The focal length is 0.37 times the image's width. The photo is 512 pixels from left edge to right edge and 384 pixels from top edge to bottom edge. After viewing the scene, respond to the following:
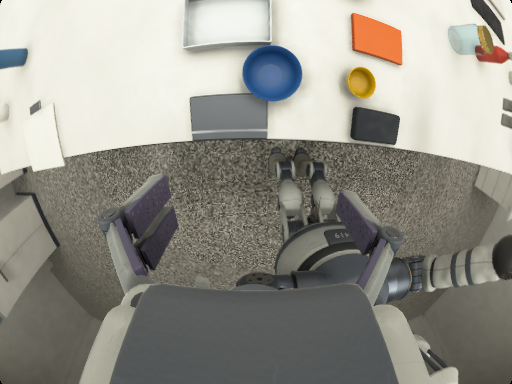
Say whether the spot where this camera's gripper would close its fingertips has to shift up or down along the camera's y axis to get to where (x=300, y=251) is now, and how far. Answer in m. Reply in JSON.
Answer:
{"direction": "down", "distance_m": 0.148}

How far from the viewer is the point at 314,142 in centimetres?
126.3

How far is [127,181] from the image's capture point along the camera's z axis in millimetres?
1388

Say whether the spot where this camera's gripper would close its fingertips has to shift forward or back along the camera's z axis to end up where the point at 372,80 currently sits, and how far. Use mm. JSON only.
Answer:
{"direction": "forward", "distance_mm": 149}

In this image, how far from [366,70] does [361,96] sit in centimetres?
5.5

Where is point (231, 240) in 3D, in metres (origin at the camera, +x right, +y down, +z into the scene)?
(-0.219, 0.433, 1.667)

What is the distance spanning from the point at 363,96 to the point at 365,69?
56 millimetres

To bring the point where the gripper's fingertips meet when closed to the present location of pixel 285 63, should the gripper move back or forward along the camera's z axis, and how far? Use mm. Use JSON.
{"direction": "forward", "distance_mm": 156}

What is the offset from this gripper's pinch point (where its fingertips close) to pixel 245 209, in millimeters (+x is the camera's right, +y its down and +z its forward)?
(-82, 132, 1381)

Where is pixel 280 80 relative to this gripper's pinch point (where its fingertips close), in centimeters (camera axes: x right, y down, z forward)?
(4.6, -21.2, 17.8)

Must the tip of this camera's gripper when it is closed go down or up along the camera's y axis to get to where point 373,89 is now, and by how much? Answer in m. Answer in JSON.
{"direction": "up", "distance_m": 0.207}

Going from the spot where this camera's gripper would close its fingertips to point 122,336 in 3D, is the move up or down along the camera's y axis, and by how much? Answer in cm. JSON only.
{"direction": "down", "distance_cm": 2.6}

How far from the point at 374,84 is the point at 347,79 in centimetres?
6.0

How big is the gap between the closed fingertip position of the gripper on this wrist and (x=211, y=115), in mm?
269

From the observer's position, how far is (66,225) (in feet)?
5.459

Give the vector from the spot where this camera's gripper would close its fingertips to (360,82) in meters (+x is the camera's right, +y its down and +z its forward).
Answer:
(0.212, -0.228, 0.170)

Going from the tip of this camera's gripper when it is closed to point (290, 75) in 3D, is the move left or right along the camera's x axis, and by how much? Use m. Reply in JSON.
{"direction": "right", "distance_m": 0.063}

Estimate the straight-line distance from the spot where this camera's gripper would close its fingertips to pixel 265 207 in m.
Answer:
1.380

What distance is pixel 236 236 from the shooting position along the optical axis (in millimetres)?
1644

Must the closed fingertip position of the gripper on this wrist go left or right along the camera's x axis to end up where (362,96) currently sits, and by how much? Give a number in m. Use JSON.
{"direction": "right", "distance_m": 0.207}
